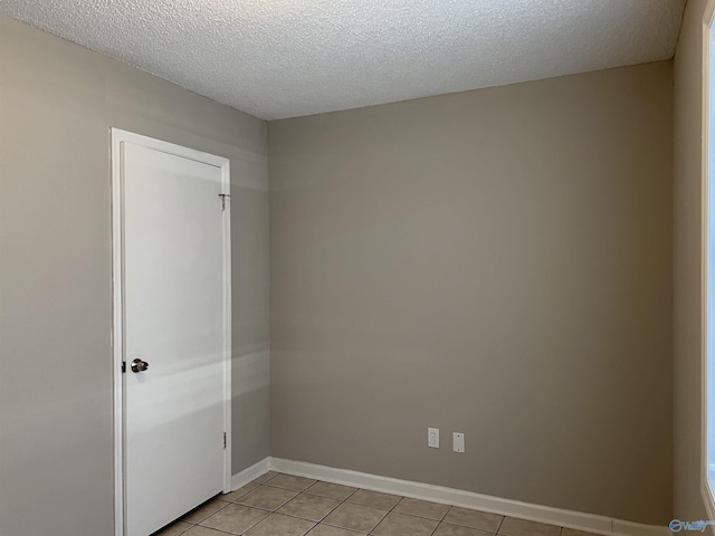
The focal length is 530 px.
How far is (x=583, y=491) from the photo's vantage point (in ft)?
9.62

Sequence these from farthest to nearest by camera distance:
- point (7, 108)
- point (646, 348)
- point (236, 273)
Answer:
point (236, 273) → point (646, 348) → point (7, 108)

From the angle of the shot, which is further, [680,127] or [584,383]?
[584,383]

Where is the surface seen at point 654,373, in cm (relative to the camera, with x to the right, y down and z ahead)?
(155, 55, 277)

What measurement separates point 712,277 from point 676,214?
1049mm

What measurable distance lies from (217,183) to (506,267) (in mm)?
1859

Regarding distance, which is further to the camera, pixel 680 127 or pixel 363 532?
pixel 363 532

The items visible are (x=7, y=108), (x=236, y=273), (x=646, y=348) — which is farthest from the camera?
(x=236, y=273)

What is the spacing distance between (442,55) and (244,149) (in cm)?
156

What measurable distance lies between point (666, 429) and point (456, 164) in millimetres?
1843

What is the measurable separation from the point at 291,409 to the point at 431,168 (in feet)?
6.35

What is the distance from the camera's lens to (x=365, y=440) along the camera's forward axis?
11.6 ft

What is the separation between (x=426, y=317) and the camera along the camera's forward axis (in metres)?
3.33

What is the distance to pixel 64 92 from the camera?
2439 mm

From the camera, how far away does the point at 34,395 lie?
7.51 feet

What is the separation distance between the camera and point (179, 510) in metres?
3.03

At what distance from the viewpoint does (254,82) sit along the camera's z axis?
9.97 feet

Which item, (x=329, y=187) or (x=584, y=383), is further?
(x=329, y=187)

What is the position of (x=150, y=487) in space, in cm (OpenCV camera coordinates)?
(-111, 118, 284)

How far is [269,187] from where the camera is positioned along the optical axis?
3.84 meters

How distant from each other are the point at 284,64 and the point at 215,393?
2.01 meters

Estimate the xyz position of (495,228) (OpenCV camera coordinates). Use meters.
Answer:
(0.82, -0.23, 3.13)

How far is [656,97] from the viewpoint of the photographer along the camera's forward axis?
109 inches
